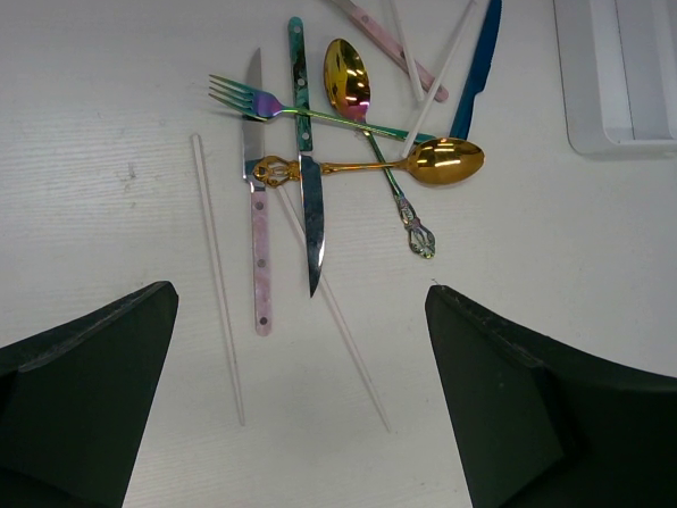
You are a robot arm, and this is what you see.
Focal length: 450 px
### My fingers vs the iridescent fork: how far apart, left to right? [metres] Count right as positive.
-0.046

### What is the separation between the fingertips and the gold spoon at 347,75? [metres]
0.261

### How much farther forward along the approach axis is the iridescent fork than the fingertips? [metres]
0.231

